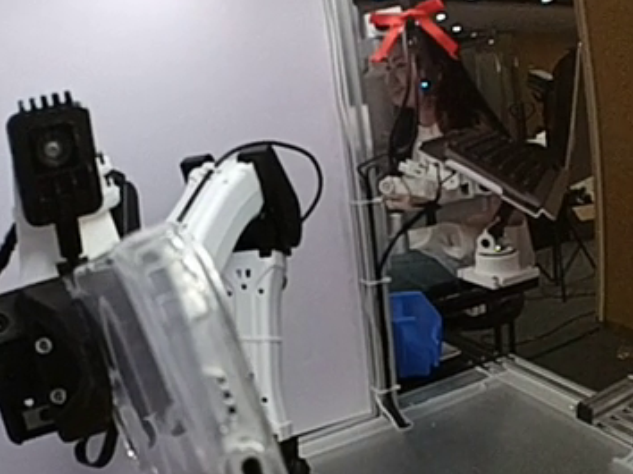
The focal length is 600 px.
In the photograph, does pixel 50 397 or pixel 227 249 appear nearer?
pixel 50 397

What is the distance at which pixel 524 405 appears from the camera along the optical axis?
0.857 meters

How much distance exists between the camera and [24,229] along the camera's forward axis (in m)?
0.242

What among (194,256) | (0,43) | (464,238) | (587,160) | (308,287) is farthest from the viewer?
(587,160)

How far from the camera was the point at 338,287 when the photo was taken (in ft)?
2.788

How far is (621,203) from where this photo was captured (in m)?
2.798

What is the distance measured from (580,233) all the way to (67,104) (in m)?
4.292

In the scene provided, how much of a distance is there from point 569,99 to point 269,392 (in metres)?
3.114

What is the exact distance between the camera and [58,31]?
2.177ft

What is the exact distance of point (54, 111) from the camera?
0.227 meters

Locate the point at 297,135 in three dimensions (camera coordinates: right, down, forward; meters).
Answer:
(-0.024, -0.136, 0.796)

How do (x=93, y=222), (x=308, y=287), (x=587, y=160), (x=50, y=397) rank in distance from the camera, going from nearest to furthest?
1. (x=50, y=397)
2. (x=93, y=222)
3. (x=308, y=287)
4. (x=587, y=160)

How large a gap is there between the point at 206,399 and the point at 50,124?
186 millimetres

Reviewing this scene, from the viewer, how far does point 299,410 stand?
0.852 m

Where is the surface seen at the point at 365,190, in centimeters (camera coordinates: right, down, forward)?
(6.7, -6.4, 82.4)

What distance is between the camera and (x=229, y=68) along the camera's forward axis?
2.465 ft

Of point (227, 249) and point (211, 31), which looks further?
point (211, 31)

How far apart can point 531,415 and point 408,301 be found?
0.347 meters

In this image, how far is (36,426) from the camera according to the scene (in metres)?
0.234

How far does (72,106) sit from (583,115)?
3403mm

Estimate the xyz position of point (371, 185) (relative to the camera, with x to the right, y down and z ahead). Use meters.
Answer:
(0.075, -0.071, 0.823)

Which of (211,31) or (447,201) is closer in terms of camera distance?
(211,31)

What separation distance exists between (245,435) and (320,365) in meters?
0.791
